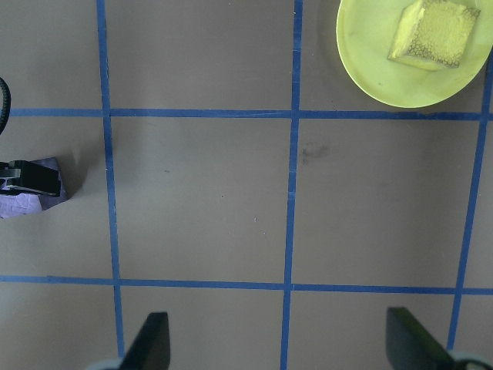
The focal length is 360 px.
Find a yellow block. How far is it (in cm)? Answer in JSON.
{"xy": [432, 35], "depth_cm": 37.2}
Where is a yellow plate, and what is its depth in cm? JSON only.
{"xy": [369, 54], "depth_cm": 43.6}
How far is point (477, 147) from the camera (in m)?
0.458
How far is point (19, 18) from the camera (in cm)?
44.4
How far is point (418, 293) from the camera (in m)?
0.503
